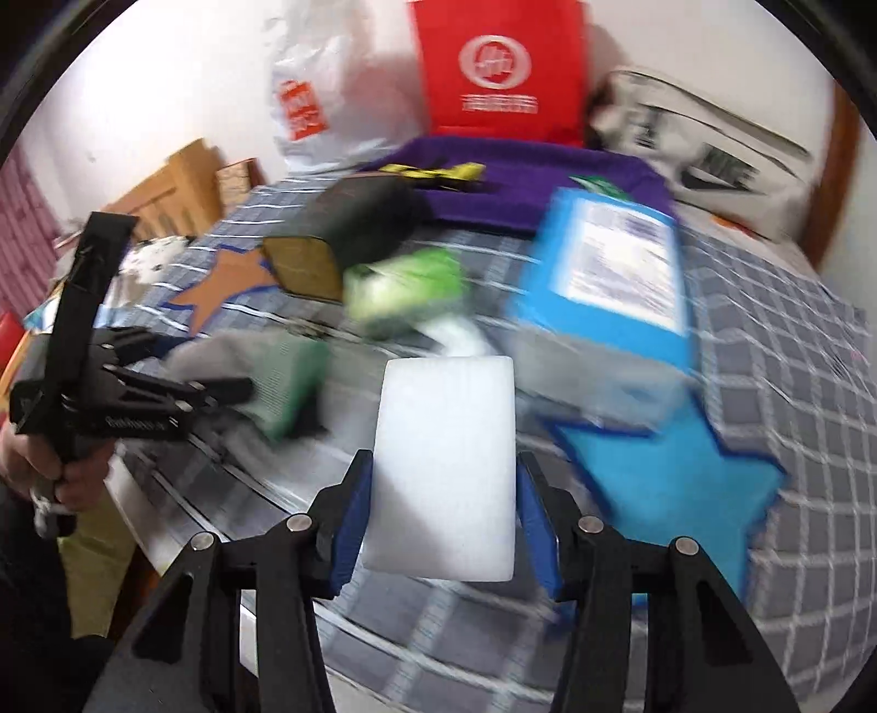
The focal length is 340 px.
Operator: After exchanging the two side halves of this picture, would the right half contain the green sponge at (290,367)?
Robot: yes
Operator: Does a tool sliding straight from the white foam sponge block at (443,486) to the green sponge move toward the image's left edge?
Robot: yes
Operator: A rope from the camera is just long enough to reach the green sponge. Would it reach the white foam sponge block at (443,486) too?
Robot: yes
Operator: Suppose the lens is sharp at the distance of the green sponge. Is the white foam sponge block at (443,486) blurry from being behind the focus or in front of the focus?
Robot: in front of the focus
